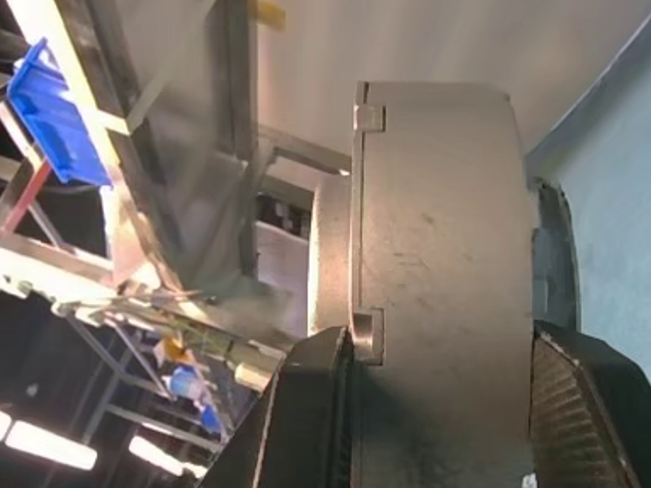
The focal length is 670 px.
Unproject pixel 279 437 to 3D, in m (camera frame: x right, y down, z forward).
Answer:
(-0.005, 0.021, 0.071)

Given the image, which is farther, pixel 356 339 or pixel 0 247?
pixel 0 247

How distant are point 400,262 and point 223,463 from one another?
39mm

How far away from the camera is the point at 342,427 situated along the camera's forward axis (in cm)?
7.5

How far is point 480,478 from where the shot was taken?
3.76 inches

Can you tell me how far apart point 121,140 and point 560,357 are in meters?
0.625

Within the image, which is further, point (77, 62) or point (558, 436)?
point (77, 62)

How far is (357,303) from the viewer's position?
96mm

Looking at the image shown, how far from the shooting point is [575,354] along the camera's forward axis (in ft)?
0.269

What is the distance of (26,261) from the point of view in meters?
0.934

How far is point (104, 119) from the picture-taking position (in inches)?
24.19

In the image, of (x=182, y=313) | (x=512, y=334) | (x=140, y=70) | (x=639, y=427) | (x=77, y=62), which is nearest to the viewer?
(x=639, y=427)

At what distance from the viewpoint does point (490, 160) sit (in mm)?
101

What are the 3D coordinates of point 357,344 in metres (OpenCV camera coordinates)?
(0.005, 0.014, 0.095)

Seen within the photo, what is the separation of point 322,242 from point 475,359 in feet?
0.108

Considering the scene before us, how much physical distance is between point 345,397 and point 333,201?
0.144ft

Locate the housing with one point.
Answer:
(442, 235)

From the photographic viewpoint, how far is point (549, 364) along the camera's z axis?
8.7cm

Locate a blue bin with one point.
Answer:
(53,118)
